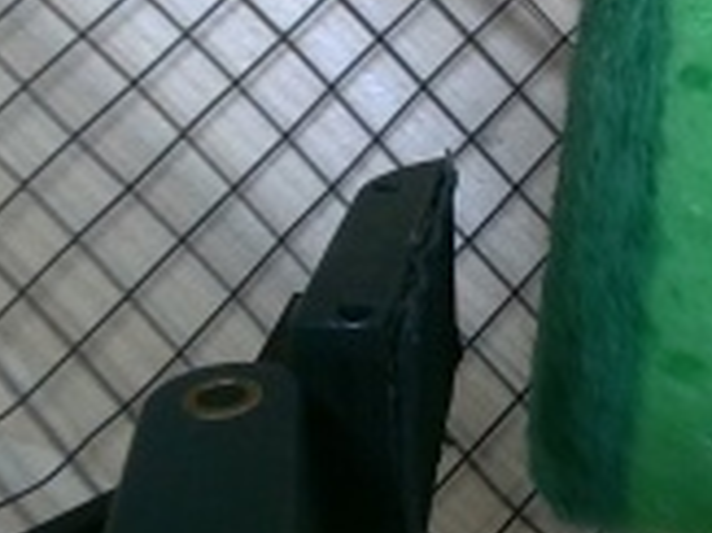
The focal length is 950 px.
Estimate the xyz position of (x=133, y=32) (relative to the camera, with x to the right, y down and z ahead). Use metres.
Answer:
(-0.040, -0.043, 0.182)

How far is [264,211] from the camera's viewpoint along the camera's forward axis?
177mm

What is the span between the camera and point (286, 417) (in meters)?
0.070

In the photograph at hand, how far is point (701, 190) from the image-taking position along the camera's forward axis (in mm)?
82

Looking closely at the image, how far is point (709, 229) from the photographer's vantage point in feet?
0.268

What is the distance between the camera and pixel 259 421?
0.229ft

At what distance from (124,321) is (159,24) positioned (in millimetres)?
54

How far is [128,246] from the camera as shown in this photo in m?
0.180

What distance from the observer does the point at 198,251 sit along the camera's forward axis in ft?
0.585

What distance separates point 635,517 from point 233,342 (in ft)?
0.336

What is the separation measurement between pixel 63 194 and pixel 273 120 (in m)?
0.039

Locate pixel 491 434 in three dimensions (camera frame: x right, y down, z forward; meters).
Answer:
(0.024, 0.029, 0.169)

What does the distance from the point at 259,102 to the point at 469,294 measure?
0.052 m

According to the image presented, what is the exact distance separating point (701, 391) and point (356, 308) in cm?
3.2

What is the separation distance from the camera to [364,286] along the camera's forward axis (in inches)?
3.08

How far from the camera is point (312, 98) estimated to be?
178mm

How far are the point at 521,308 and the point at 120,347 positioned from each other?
0.070 m

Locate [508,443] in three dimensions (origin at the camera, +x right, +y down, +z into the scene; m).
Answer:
(0.027, 0.031, 0.169)
